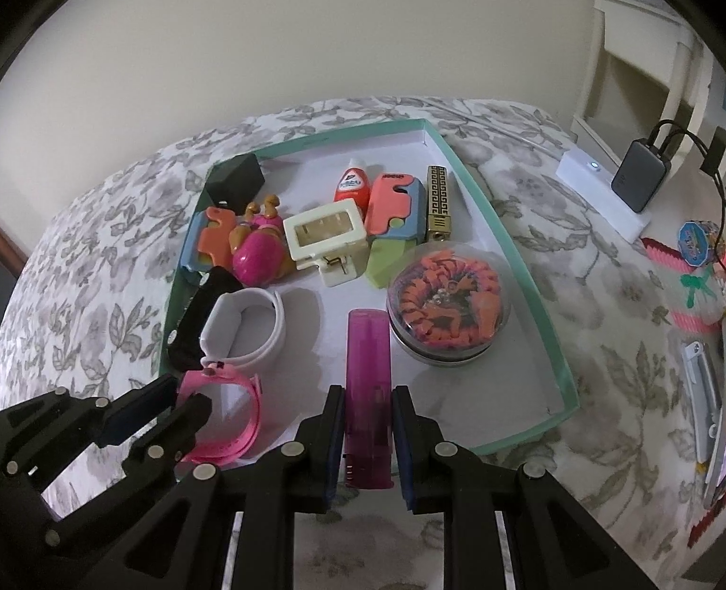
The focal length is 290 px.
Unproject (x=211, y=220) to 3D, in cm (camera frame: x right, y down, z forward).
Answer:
(-12.3, -6.2, 21.0)

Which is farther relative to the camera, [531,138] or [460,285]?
[531,138]

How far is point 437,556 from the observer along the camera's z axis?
0.335ft

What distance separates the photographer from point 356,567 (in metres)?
0.103

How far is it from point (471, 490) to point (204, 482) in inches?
2.74

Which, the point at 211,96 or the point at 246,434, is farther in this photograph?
the point at 211,96

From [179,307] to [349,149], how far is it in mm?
222

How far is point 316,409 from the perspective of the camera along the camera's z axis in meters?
0.151

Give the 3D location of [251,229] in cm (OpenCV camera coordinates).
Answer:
(-7.3, -4.4, 17.9)

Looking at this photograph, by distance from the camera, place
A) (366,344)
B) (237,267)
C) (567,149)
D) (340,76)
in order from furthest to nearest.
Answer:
(340,76) > (567,149) > (237,267) > (366,344)

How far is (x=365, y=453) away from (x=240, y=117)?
0.527 metres

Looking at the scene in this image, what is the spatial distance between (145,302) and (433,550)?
0.291 m

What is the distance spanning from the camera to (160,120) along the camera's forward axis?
38.7 cm

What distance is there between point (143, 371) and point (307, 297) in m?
0.149

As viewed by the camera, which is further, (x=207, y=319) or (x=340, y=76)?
(x=340, y=76)

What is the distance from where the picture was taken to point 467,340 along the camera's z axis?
14.0 centimetres

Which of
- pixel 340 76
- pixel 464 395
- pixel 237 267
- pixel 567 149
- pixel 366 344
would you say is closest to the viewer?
pixel 366 344

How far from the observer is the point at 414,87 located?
370mm

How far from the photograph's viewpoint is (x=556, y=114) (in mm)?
356

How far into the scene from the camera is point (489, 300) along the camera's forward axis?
0.144 meters

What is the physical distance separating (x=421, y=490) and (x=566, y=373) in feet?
0.344

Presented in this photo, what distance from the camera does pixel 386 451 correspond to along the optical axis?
0.340ft

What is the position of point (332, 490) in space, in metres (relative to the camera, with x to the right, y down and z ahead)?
(-0.009, 0.055, 0.068)
